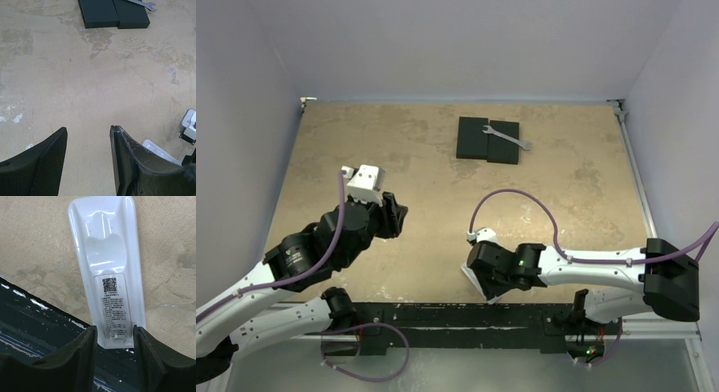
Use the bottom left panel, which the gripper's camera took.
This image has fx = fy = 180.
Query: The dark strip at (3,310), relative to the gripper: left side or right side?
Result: left
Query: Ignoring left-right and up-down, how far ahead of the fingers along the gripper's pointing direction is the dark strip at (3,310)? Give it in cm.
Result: 3.2
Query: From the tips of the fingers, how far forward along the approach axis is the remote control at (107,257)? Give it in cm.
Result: 3.0
